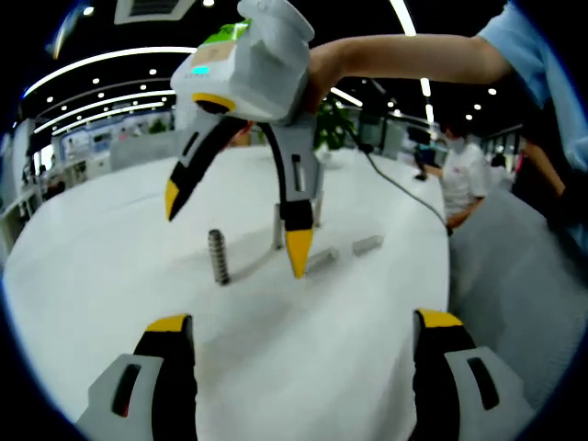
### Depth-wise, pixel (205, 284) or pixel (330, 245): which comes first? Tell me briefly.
pixel (205, 284)

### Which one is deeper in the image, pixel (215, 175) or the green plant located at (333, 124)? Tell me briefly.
That would be the green plant located at (333, 124).

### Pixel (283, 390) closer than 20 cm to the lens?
Yep

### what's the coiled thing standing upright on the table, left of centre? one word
Spring

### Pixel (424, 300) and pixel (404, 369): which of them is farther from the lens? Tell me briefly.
Pixel (424, 300), by depth.

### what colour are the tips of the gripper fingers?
Yellow

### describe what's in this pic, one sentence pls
A person's arm reaches in from the right holding a two-fingered gripper over a white table with a few small parts on it, in a large room with ceiling lights.

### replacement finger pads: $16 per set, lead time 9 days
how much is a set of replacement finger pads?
$16 per set

